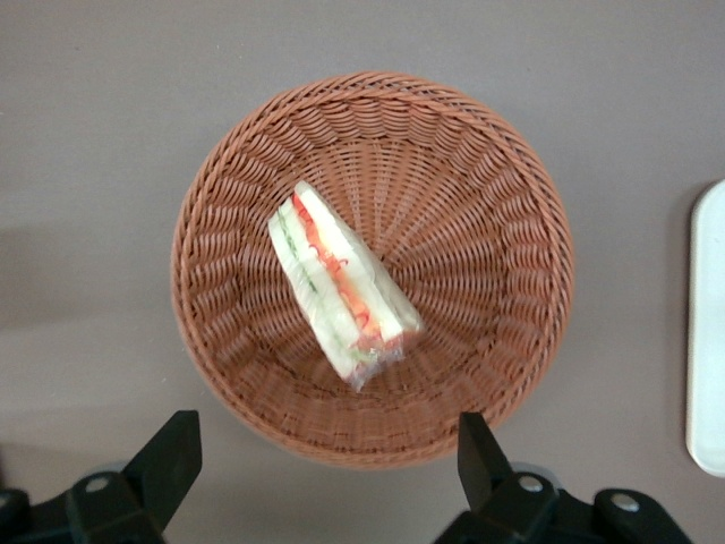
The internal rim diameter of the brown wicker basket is 27cm.
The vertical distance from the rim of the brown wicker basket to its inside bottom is 4cm.
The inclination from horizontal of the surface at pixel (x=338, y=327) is 41 degrees.
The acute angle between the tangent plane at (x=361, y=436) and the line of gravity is 36 degrees.
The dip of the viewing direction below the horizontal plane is 80 degrees.
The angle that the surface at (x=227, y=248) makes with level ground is 60 degrees.
